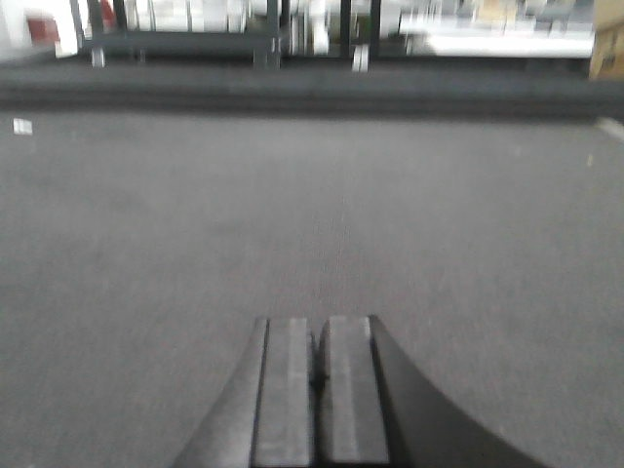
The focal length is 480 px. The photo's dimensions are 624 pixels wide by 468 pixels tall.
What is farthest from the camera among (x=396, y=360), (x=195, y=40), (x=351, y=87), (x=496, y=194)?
(x=195, y=40)

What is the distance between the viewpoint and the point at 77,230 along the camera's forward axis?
499mm

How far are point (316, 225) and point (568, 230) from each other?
0.260 metres

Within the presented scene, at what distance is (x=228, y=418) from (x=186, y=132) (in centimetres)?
76.9

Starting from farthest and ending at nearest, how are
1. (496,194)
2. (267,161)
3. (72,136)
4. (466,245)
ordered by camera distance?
1. (72,136)
2. (267,161)
3. (496,194)
4. (466,245)

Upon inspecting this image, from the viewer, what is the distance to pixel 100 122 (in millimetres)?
851

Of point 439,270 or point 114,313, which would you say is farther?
point 439,270

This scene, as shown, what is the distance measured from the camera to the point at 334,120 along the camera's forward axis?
86.5 centimetres

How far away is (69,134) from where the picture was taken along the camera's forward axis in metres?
0.787

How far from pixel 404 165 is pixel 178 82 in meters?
0.464

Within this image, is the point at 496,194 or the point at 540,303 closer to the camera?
the point at 540,303

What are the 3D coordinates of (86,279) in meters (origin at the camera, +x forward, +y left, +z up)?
(0.420, 0.195, -0.053)

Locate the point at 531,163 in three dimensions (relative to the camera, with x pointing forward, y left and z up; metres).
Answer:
(0.675, -0.306, 0.076)

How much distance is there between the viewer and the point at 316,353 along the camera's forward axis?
0.322 feet

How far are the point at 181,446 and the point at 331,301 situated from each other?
161mm

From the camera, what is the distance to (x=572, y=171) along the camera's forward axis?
0.648 metres

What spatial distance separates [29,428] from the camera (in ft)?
0.923

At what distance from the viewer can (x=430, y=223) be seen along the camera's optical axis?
1.692 ft

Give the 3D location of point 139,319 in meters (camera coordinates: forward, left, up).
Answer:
(0.372, 0.132, -0.078)

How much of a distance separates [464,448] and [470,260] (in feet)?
1.324

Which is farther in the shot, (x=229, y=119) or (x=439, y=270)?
(x=229, y=119)

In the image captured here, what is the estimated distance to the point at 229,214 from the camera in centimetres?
53.2

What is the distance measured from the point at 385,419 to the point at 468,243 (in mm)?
425
